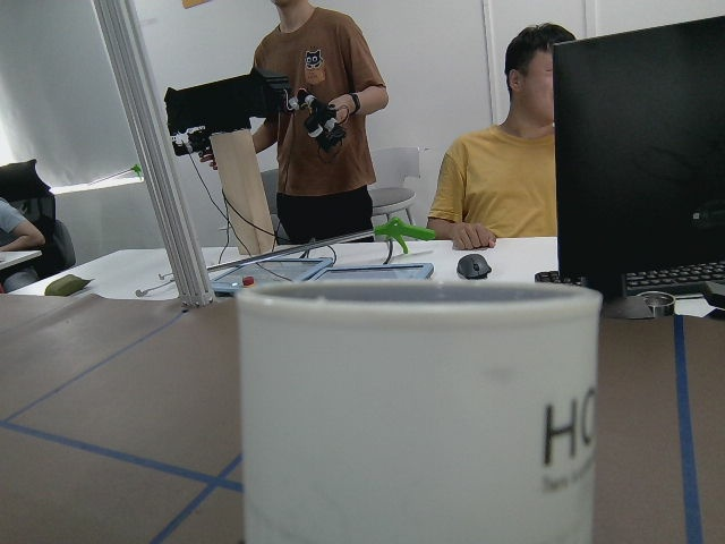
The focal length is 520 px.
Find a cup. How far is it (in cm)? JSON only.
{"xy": [419, 413], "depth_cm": 11.2}
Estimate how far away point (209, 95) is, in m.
1.591
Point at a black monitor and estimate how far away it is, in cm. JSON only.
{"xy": [640, 93], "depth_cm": 64.8}
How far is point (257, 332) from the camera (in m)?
0.122
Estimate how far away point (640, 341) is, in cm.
61.9
